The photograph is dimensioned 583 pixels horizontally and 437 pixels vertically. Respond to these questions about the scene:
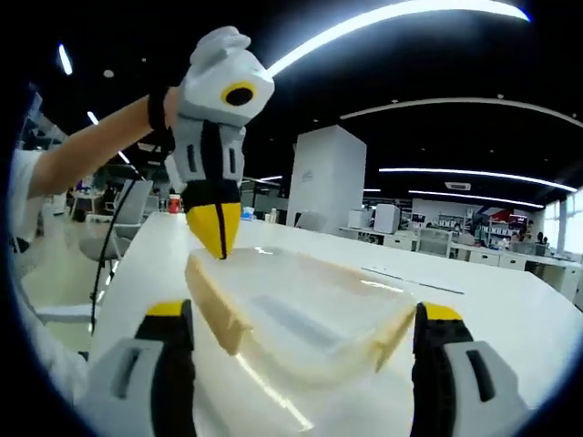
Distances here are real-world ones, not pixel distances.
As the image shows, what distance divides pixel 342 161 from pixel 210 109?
3.319 metres

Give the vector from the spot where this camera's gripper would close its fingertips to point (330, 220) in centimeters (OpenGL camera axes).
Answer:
(43.7, 6.0, -289.2)

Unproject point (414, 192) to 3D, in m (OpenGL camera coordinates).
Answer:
(3.486, 0.881, -5.153)

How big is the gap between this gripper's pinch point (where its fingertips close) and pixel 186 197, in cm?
12.5

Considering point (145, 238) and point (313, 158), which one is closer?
point (145, 238)

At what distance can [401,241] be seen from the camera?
86.06 inches

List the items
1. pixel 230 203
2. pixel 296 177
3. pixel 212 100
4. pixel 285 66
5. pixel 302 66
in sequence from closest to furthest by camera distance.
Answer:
1. pixel 212 100
2. pixel 230 203
3. pixel 285 66
4. pixel 302 66
5. pixel 296 177

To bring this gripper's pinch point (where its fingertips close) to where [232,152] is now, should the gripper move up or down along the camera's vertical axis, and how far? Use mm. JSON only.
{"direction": "up", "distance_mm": 120}

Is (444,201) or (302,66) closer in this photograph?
(302,66)

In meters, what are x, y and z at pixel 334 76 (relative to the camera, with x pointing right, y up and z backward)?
(0.438, 1.937, -1.997)

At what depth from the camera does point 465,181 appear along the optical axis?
4.015 m

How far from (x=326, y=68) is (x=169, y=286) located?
8.794 ft

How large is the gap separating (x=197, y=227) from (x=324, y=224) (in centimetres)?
287.2

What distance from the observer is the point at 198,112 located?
118 millimetres

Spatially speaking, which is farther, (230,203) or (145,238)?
(145,238)

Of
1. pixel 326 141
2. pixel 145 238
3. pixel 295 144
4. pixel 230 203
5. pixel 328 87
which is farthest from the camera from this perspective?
pixel 295 144

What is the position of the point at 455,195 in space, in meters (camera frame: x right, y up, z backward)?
(4.644, 0.779, -4.381)

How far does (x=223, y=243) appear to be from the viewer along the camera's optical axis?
14.9 centimetres

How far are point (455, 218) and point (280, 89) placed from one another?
5681mm

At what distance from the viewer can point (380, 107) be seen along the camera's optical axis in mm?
2363

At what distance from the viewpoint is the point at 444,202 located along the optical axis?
15.425 feet

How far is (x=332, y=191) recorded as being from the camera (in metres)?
3.042

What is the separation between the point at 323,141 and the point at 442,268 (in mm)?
3113

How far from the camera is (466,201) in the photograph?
4.280 m

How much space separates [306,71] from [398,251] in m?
2.440

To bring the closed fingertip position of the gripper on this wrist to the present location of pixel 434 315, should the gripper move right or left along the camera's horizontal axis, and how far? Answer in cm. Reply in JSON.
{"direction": "right", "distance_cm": 6.4}

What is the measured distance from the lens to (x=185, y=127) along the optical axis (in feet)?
0.396
